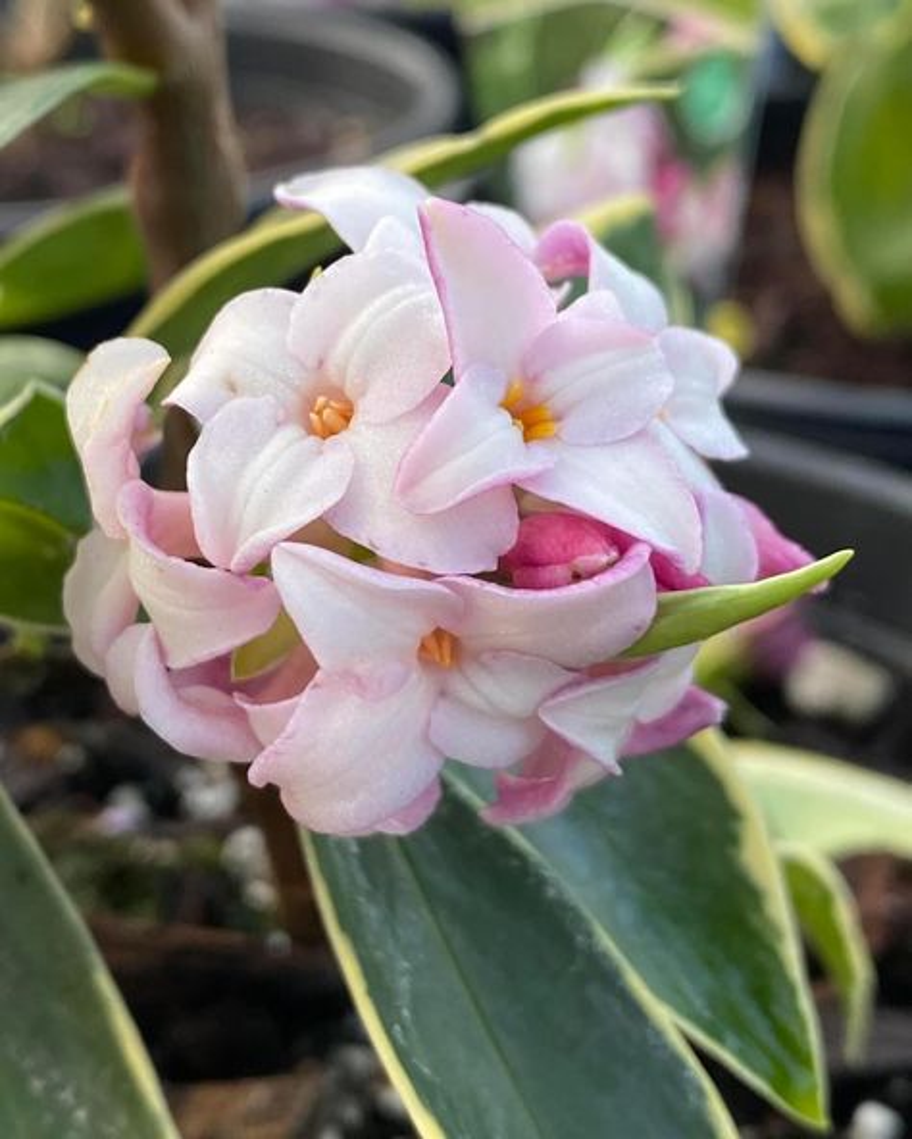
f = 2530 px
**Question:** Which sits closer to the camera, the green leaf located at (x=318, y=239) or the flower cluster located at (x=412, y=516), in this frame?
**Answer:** The flower cluster, by the look of it.

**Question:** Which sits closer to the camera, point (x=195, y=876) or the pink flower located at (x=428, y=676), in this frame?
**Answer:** The pink flower located at (x=428, y=676), by the look of it.

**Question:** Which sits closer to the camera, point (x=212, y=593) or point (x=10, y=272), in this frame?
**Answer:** Point (x=212, y=593), by the look of it.

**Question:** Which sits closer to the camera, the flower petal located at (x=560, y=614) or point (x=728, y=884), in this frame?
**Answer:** The flower petal located at (x=560, y=614), by the look of it.

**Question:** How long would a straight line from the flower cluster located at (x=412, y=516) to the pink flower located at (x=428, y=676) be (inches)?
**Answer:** I'd say 0.4 inches.

